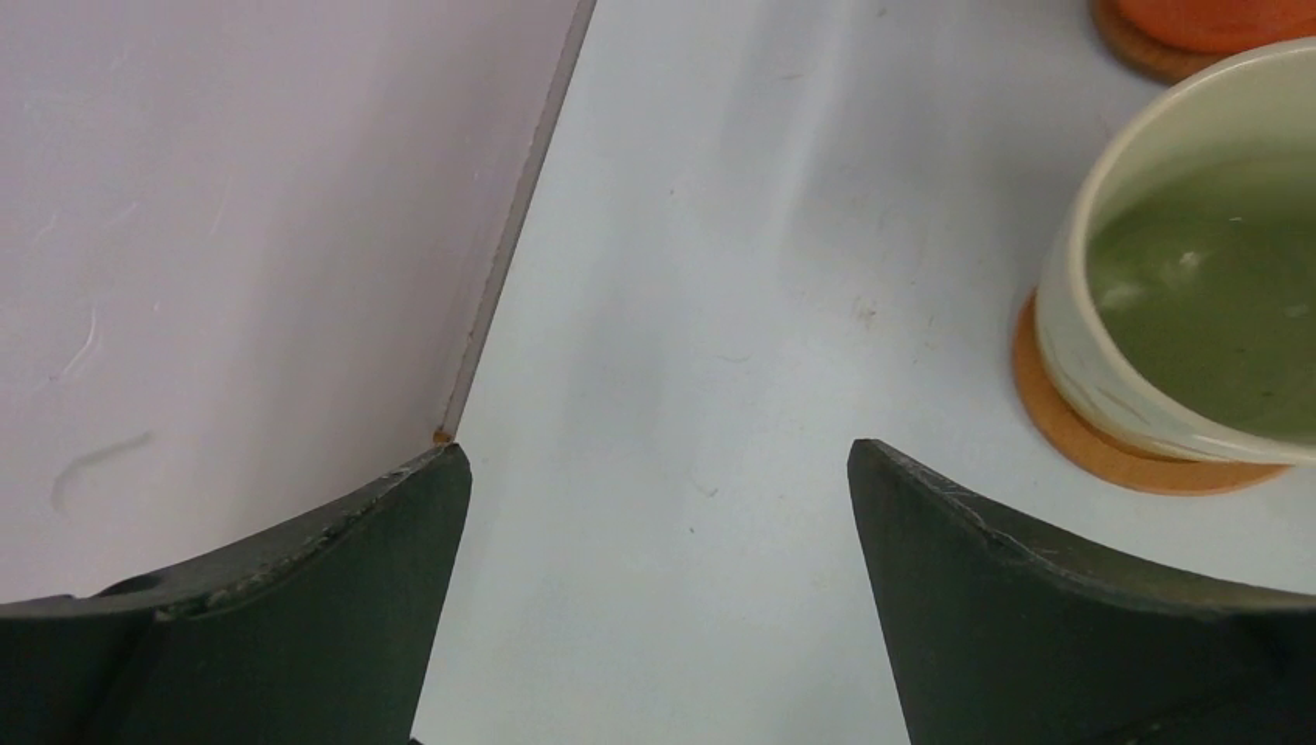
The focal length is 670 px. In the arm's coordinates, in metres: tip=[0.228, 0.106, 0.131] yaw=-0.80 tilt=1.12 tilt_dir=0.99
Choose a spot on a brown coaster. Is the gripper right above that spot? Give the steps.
Brown coaster: at (1135, 469)
Where the gripper would land: (783, 480)
Gap right in the picture: about 0.114 m
Gap up in the picture: about 0.001 m
Picture right, in the arm's axes = (cos(yaw), sin(yaw)) = (cos(-0.80), sin(-0.80)) = (0.697, -0.717)
Picture up, in the arm's axes = (-sin(yaw), cos(yaw)) = (0.717, 0.697)
Move = gap right * picture right + gap up * picture up = 0.114 * (0.697, -0.717) + 0.001 * (0.717, 0.697) = (0.080, -0.081) m
New position = tip + move = (0.228, 0.106) + (0.080, -0.081) = (0.308, 0.025) m
Distance to move = sqrt(0.080^2 + (-0.081)^2) = 0.114 m
Lined up (within 0.02 m)? 0.114 >= 0.02, so no
